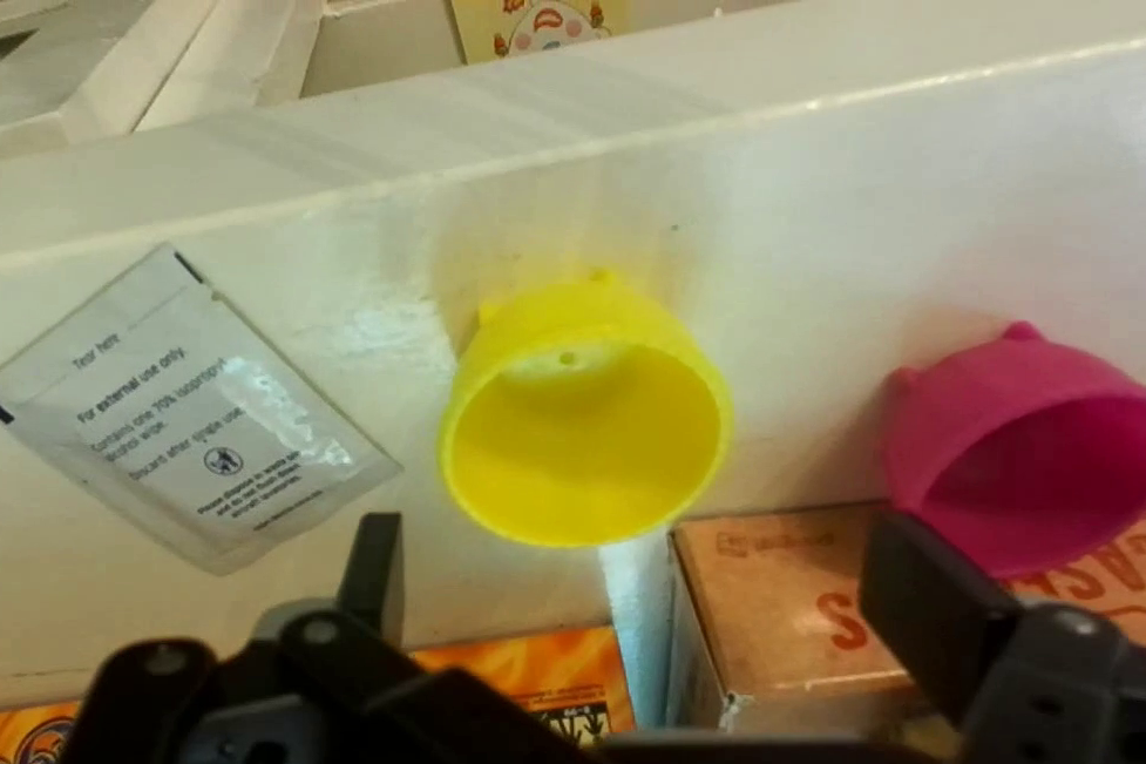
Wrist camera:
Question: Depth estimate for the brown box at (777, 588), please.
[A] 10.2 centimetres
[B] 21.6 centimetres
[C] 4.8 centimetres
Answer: B

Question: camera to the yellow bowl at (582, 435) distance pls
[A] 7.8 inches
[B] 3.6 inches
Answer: A

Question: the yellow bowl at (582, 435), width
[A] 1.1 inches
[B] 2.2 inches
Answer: B

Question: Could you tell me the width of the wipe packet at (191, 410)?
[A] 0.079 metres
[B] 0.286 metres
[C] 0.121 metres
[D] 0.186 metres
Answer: A

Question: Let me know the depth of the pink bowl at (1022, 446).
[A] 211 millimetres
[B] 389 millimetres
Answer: A

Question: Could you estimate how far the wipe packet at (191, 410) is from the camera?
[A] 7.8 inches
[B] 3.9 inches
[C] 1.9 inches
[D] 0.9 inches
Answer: A

